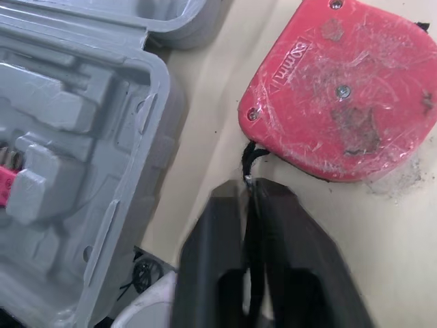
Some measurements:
From where the camera sits, does the red tape measure at (x=348, y=102) lie nearer than the case at (x=82, y=102)? Answer in JSON. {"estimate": true}
how far away is the point at (x=81, y=84) from the camera in this shot
I need it in millimetres. Answer in JSON. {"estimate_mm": 131}
If I drew a straight line from the case at (x=82, y=102) to the point at (x=81, y=84), how long would it be in millimetres? Answer in JSON. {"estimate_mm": 18}
From where this photo was taken, how far away is the point at (x=288, y=80) in millimetres? Answer in JSON. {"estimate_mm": 90}
So is the point at (x=396, y=85) further from the camera than 200 millimeters, would you say? Answer in JSON. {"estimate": false}
what depth is the point at (x=75, y=296) at
I need it in millimetres. Answer in JSON. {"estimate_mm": 120}
